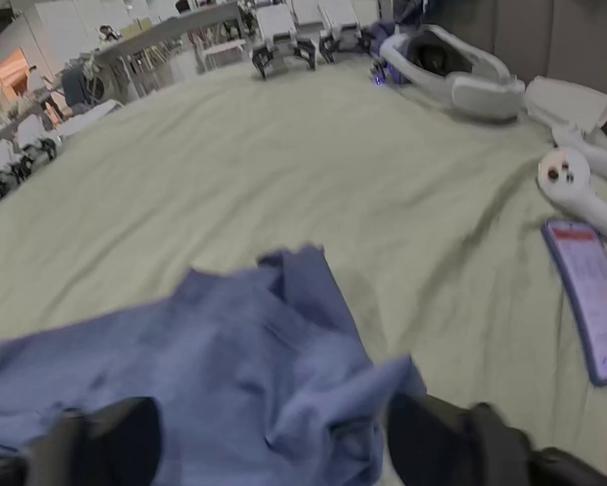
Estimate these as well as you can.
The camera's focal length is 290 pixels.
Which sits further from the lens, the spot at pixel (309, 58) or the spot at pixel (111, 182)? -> the spot at pixel (309, 58)
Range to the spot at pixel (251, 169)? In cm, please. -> 34.0 centimetres
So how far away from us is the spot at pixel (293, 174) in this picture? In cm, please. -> 31.9 centimetres
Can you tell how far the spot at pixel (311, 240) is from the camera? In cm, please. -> 24.8 centimetres
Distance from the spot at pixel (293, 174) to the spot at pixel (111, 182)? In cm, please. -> 32.2 centimetres
